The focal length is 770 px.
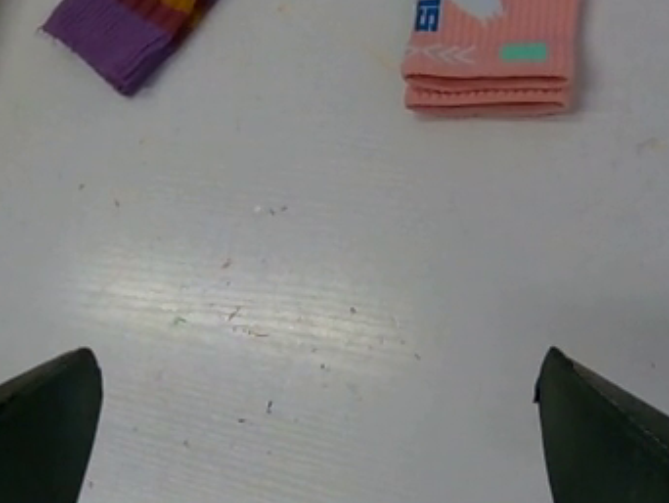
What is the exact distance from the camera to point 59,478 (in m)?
0.130

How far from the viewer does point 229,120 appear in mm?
430

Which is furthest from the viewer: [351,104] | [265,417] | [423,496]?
[351,104]

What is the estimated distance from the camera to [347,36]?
42.7 centimetres

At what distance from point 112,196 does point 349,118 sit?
0.461 ft

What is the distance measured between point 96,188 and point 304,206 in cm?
12.5

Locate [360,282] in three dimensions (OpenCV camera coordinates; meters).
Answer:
(0.013, 0.016, 0.386)

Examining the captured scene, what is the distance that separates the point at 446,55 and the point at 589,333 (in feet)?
0.494

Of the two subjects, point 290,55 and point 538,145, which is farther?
point 290,55

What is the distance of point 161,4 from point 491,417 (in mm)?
293

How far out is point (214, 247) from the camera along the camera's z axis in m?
0.411

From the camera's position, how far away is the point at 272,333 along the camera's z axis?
0.391 meters

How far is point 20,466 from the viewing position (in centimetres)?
11.5

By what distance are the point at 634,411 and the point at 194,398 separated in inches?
12.12

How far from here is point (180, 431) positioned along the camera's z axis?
15.27 inches

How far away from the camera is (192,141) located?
432 millimetres

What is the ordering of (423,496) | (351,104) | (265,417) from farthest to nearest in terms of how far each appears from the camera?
1. (351,104)
2. (265,417)
3. (423,496)

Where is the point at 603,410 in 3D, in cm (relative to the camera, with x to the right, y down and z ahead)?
(4.0, 2.3, 11.2)

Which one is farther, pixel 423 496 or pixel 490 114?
pixel 490 114

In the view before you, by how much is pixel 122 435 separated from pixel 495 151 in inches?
9.44

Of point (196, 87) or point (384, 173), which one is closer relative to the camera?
point (384, 173)

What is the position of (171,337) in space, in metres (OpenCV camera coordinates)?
(-0.086, 0.045, 0.403)

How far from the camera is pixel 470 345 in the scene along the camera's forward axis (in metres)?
0.365
